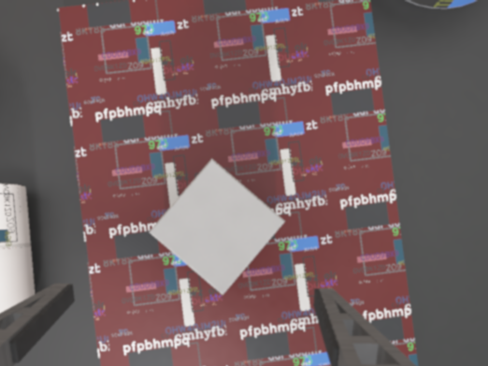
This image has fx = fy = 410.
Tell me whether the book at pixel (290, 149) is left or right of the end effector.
The answer is right.

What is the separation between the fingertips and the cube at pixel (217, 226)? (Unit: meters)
About 0.04 m from the cube at pixel (217, 226).

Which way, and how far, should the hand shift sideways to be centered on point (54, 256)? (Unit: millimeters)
82 mm left or so.

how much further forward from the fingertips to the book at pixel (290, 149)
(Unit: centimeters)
Close to 8 cm.

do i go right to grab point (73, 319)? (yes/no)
no

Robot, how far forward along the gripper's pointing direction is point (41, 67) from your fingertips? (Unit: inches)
4 in along the approach axis.

